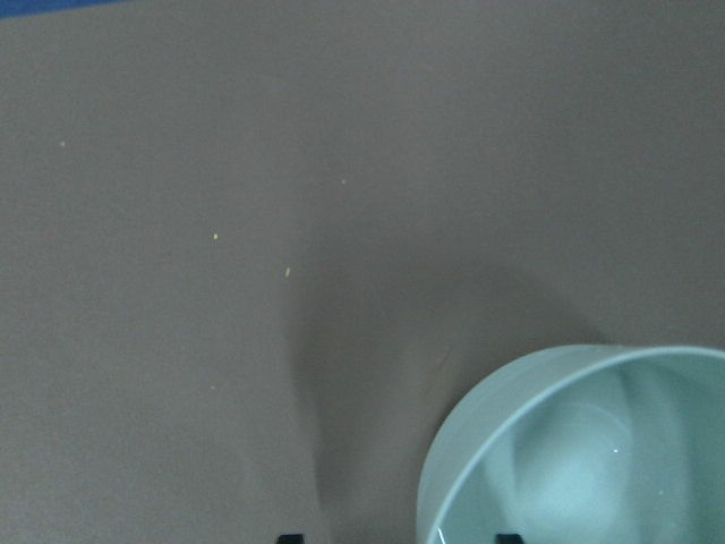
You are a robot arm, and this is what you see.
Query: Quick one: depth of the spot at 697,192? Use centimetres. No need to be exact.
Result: 18
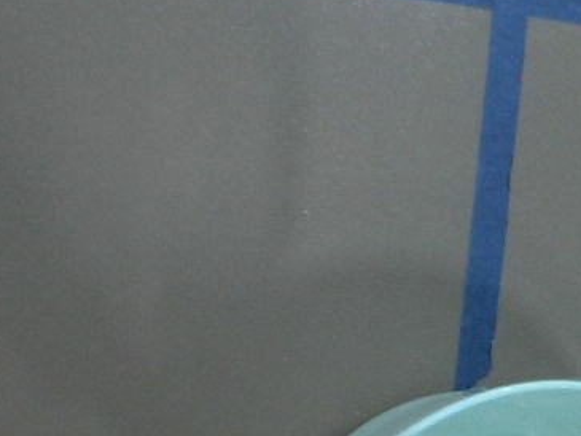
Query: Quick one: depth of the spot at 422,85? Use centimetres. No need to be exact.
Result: 19
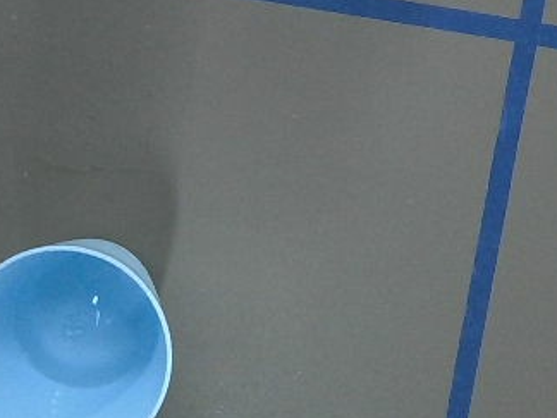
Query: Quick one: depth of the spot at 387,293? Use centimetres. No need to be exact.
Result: 37
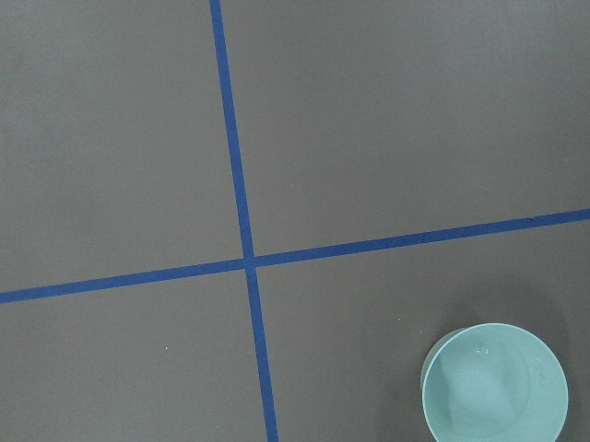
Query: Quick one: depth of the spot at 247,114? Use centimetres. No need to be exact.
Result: 41
